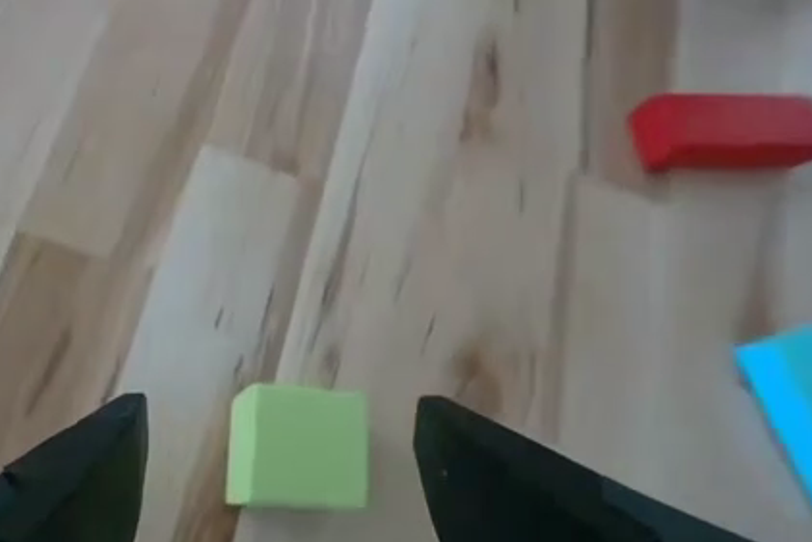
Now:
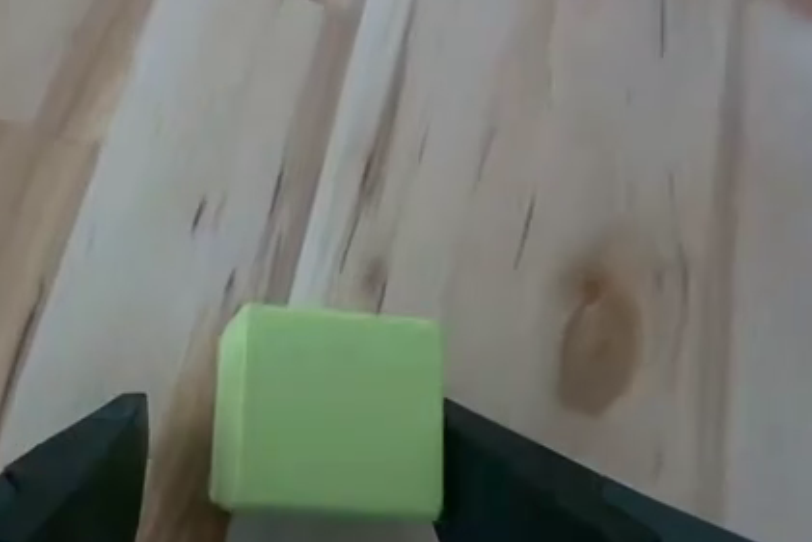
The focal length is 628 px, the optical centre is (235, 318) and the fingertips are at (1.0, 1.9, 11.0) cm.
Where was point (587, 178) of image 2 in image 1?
[469, 297]
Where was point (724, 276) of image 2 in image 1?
[558, 363]
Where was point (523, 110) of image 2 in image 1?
[429, 252]
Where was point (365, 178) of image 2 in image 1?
[325, 296]
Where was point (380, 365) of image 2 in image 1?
[335, 418]
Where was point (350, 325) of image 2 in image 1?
[318, 394]
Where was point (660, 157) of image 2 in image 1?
[515, 283]
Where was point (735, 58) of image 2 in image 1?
[569, 217]
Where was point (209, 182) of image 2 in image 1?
[224, 298]
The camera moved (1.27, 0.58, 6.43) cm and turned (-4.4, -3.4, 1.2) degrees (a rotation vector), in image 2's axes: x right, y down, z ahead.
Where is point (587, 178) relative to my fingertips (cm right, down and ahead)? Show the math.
Match in image 1: (469, 297)
Lens distortion: small
Without the rotation = (469, 297) rotated by (4.4, 3.4, -1.2) degrees = (513, 242)
Parallax in x = 513 - 587 = -74 px
Pixels from centre = 513 - 235 = 278 px
Depth = (focal length * move right - pixels from centre * move ahead) / parallax = (628 * 1.27 - 278 * 6.43) / (-74) = (797.56 - 1787.54) / (-74) = -989.98 / (-74) = 13.4 cm
Right of the camera = (x - centre x) * depth / focal length = (587 - 235) * 13.4 / 628 = 7.5 cm
Down from the camera = (y - centre y) * depth / focal length = (178 - 318) * 13.4 / 628 = -3.0 cm
Offset = (right, down, depth) - fingertips = (7.5, -3.0, 13.4) - (1.0, 1.9, 11.0) = (6.5, -4.9, 2.4) cm
Between the fingers? no
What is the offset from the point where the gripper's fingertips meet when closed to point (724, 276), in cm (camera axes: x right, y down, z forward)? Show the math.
Match in image 1: (558, 363)
Lens distortion: small
Without the rotation = (558, 363) rotated by (4.4, 3.4, -1.2) degrees = (606, 308)
Parallax in x = 606 - 724 = -118 px
Pixels from centre = 606 - 235 = 371 px
Depth = (focal length * move right - pixels from centre * move ahead) / parallax = (628 * 1.27 - 371 * 6.43) / (-118) = (797.56 - 2385.53) / (-118) = -1587.97 / (-118) = 13.5 cm
Right of the camera ~ 10.7 cm
Down from the camera ~ -0.9 cm
Offset = (right, down, depth) - fingertips = (10.7, -0.9, 13.5) - (1.0, 1.9, 11.0) = (9.7, -2.8, 2.5) cm
Between the fingers? no
